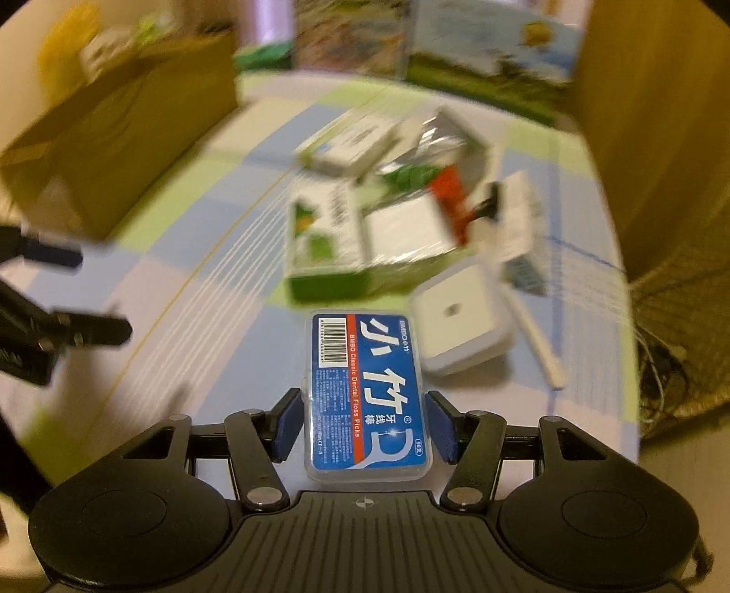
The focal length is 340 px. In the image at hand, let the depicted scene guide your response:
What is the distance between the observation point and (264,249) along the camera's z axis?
0.278 m

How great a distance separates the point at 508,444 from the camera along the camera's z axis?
3.34 inches

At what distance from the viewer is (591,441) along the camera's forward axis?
6.8 cm

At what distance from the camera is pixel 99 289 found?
0.799 ft

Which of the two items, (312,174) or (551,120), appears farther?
(551,120)

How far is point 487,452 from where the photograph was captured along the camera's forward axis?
73 millimetres

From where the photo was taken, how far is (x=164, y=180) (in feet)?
1.107

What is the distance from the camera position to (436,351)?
193mm

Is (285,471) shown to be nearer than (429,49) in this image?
Yes

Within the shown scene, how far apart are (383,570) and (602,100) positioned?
79.3 centimetres

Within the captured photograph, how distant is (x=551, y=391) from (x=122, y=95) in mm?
476

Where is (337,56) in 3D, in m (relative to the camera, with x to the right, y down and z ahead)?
(-0.049, -0.473, 0.491)

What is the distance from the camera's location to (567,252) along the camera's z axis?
0.296 m

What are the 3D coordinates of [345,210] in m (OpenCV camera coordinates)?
(-0.016, -0.084, 0.263)

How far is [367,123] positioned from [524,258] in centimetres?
25.2

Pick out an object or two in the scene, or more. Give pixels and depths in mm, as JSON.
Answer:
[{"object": "floss box", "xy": [367, 397], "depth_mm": 128}]

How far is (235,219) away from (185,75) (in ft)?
0.768
